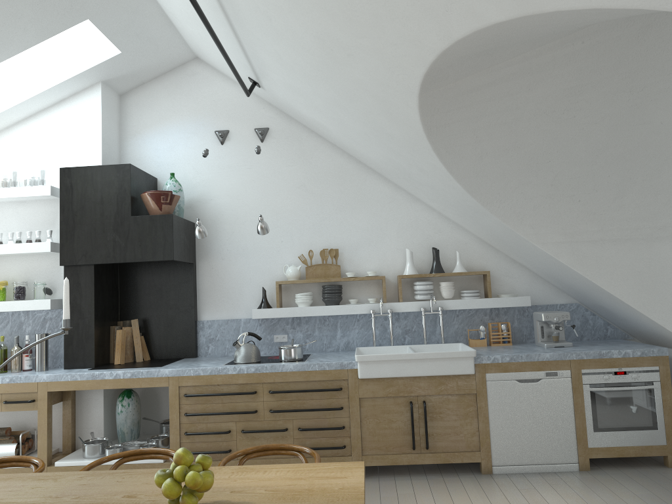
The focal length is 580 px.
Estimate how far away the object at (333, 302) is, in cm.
582.4
